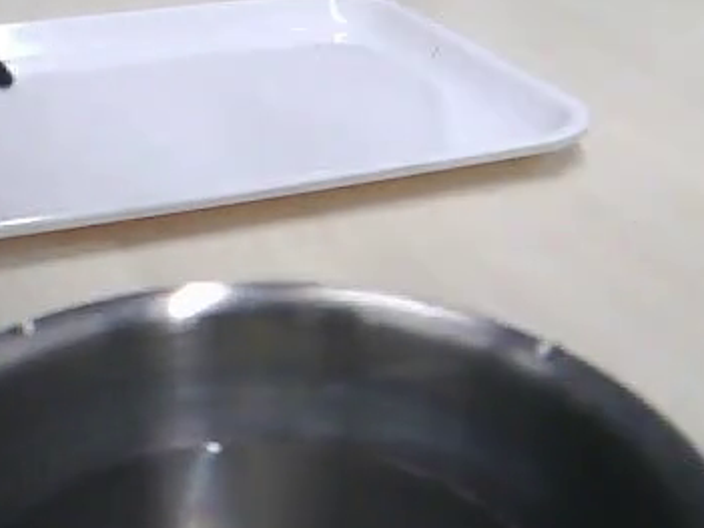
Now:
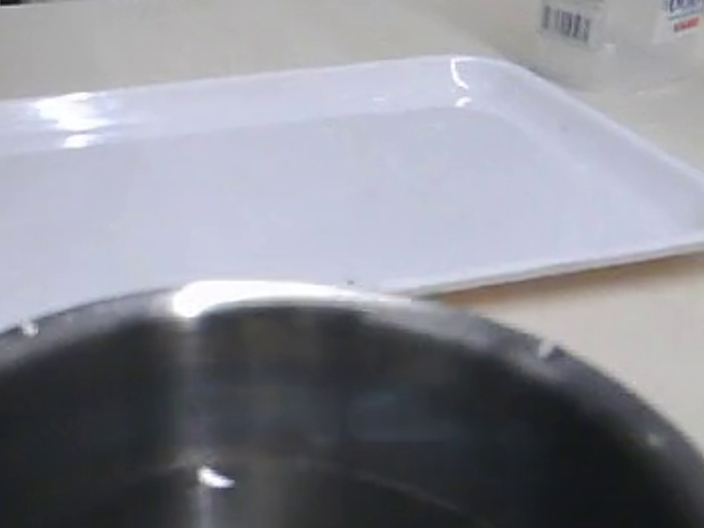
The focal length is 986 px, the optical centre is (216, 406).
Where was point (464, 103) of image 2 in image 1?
[343, 37]
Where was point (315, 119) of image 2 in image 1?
[199, 52]
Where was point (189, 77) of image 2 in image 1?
[79, 18]
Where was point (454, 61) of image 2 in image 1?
out of view
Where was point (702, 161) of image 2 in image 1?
[558, 80]
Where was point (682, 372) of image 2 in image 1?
[519, 253]
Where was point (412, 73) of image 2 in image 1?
[292, 8]
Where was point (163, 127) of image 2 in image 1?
[51, 62]
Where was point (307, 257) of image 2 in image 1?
[184, 171]
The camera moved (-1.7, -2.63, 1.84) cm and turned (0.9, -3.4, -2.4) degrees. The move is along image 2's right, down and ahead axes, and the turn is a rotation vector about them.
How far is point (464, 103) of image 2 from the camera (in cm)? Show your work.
In image 1: (343, 37)
Lens distortion: small
With the camera's turn undone = (343, 37) rotated by (-0.9, 3.4, 2.4) degrees = (417, 58)
Shift in x = 417 − 464 = -47 px
Pixels from centre = 417 − 216 = 201 px
Depth = (focal length × move right − pixels from centre × move ahead) / shift = (986 × (-1.7) − 201 × 1.84) / (-47) = (-1676.2 − 369.84) / (-47) = -2046.04 / (-47) = 43.5 cm
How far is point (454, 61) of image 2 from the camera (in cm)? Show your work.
In image 1: out of view, so can't triangulate
Depth ≈ 44.1 cm
